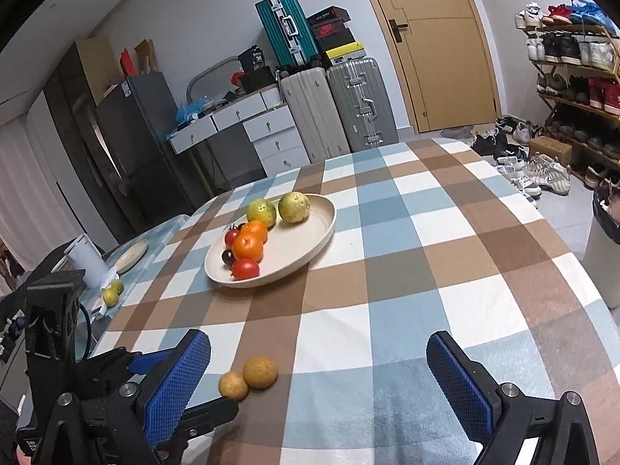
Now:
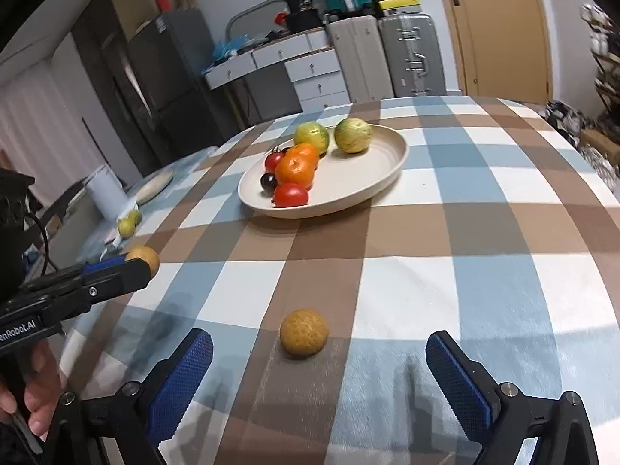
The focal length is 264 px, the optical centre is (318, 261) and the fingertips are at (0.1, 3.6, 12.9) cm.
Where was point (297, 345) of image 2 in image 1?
[256, 381]
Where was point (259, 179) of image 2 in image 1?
[221, 255]
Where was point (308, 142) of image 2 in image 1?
[258, 219]
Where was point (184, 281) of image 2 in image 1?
[169, 343]
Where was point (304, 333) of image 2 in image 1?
[260, 372]
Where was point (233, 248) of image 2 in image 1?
[205, 314]
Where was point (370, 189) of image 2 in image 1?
[305, 257]
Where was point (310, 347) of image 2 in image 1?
[264, 382]
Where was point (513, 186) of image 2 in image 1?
[429, 231]
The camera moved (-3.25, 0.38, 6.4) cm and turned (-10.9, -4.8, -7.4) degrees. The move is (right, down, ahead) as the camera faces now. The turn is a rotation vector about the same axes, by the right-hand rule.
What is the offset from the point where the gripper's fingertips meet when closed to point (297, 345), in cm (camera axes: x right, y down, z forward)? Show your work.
Same point in image 1: (256, 381)
Lens distortion: too large to triangulate
Estimated depth: about 14.3 cm
Right of the camera: about -1.1 cm
Down from the camera: about 4.7 cm
From the fingertips = (right, down, depth) - fingertips = (-1.1, 4.7, 14.3) - (0.1, 3.6, 12.9) = (-1.2, 1.1, 1.4) cm
Between the fingers? maybe
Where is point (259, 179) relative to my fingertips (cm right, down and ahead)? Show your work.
Same point in image 1: (221, 255)
Lens distortion: too large to triangulate
Estimated depth: about 32.2 cm
Right of the camera: about -7.5 cm
Down from the camera: about -10.6 cm
From the fingertips = (right, down, depth) - fingertips = (-7.5, -10.6, 32.2) - (0.1, 3.6, 12.9) = (-7.6, -14.2, 19.3) cm
Between the fingers? no
